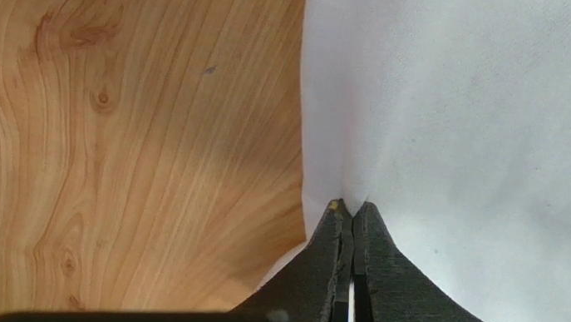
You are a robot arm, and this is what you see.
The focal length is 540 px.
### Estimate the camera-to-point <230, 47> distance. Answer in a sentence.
From where the picture was taken, point <230, 47> is about 142 mm away.

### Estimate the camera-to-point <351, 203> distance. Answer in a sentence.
From where the picture was taken, point <351, 203> is about 162 mm away.

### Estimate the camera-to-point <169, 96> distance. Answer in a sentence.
From where the picture was taken, point <169, 96> is about 154 mm away.

